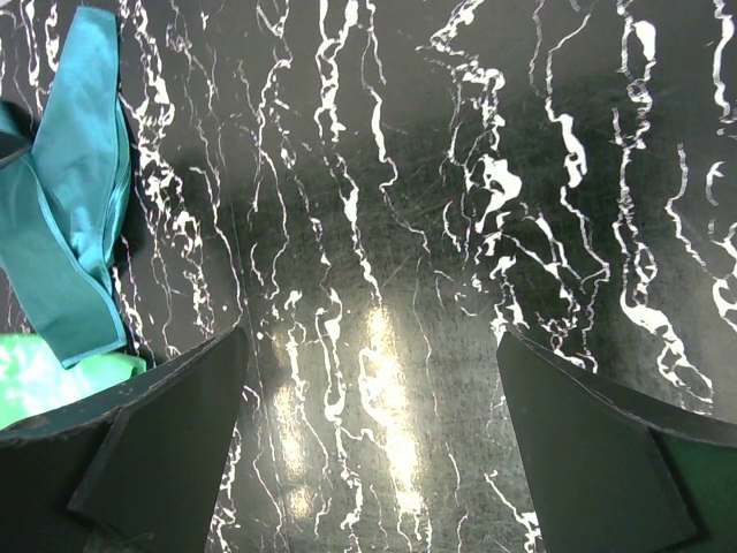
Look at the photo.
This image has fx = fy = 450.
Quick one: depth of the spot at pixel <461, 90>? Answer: around 34.9 cm
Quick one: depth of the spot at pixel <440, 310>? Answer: around 36.6 cm
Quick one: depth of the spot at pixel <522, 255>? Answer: around 34.0 cm
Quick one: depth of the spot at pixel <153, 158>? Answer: around 47.2 cm
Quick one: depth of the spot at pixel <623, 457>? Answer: around 7.5 cm
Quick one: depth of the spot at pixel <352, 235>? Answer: around 39.1 cm
